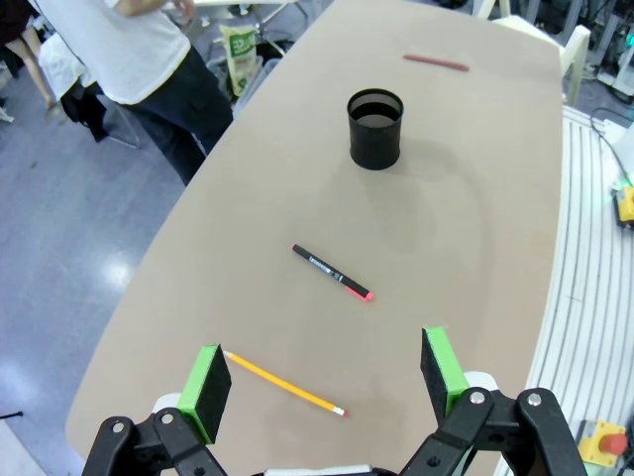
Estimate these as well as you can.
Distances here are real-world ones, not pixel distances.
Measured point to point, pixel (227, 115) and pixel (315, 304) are 100.4 centimetres apart.
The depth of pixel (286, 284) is 50.0 centimetres.
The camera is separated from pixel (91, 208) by 186.9 centimetres.
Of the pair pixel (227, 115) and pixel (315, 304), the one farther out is pixel (227, 115).
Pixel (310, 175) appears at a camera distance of 57.3 centimetres.
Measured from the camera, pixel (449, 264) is 48.2 centimetres away.
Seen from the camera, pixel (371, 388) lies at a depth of 42.6 centimetres.
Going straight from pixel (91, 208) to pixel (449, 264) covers 210.3 centimetres.
